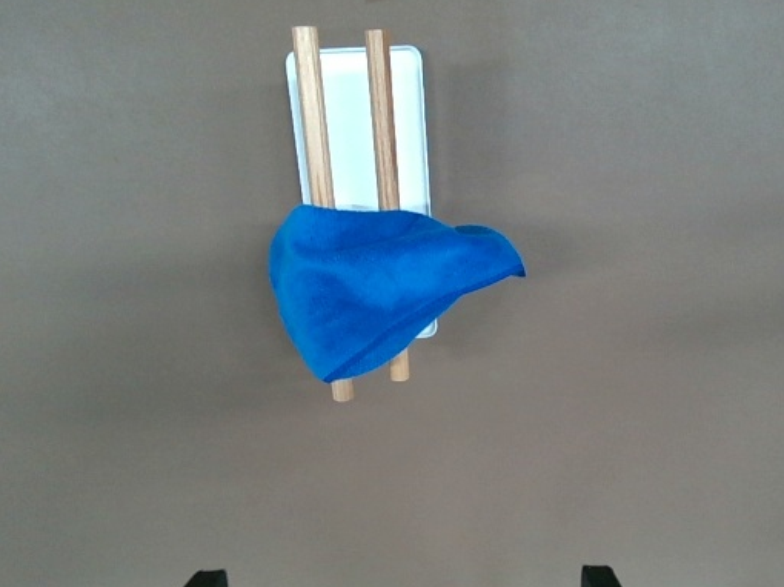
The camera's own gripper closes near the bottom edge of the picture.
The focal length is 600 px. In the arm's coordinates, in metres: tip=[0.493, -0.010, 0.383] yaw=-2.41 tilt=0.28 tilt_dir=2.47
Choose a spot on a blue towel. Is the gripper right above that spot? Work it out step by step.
Blue towel: pixel (360, 278)
Where the gripper would land: (411, 309)
Error right in the image ~ -0.032 m
Error up in the image ~ 0.024 m
Image right, in the arm's axes = (cos(yaw), sin(yaw)) = (cos(-2.41), sin(-2.41)) = (-0.744, -0.668)
Image up, in the arm's axes = (-sin(yaw), cos(yaw)) = (0.668, -0.744)
Move = error right * image right + error up * image up = -0.032 * (-0.744, -0.668) + 0.024 * (0.668, -0.744) = (0.040, 0.004) m
Target = tip + move = (0.493, -0.010) + (0.040, 0.004) = (0.533, -0.006) m
Length of the move = sqrt(0.040**2 + 0.004**2) = 0.040 m
Lined up (within 0.02 m)? 0.040 >= 0.02, so no
